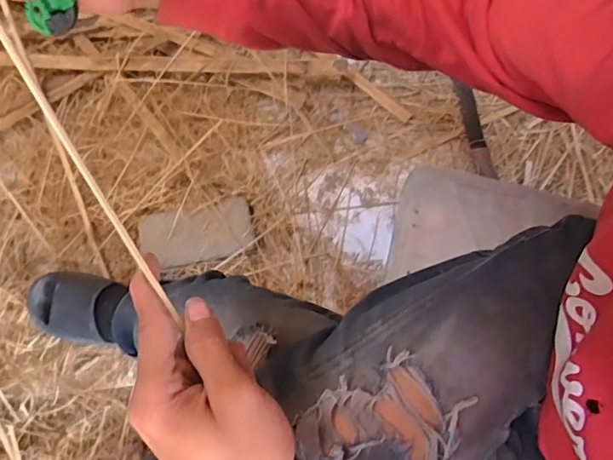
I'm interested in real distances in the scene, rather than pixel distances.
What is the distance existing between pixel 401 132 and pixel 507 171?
0.721 ft

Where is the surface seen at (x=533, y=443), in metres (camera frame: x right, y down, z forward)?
(0.218, 0.205, 0.472)

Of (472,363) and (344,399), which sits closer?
(344,399)

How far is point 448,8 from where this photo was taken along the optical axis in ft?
1.197

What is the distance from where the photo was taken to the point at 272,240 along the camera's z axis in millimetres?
935

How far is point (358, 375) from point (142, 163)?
72.8 cm

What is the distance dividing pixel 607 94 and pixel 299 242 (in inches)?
26.70

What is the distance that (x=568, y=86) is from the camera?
0.321 m

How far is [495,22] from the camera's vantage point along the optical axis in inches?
13.54

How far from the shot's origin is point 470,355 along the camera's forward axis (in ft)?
1.236

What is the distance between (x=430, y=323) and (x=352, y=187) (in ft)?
2.000

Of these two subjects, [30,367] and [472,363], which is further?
[30,367]

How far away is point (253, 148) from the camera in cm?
97.5

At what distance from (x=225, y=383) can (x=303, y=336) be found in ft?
0.557

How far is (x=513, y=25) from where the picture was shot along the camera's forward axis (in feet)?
1.079

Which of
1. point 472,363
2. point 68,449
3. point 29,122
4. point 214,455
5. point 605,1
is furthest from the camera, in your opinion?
point 29,122

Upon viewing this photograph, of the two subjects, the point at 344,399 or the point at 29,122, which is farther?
the point at 29,122

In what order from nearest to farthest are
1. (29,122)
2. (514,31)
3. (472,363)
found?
(514,31), (472,363), (29,122)

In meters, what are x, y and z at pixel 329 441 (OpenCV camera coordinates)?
(0.015, 0.137, 0.317)

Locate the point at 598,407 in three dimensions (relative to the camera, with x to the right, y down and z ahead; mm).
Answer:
(209, 127, 351)

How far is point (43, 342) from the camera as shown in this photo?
89.1cm

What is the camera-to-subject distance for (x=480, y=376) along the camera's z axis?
37.3 cm

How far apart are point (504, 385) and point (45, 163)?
0.942 m
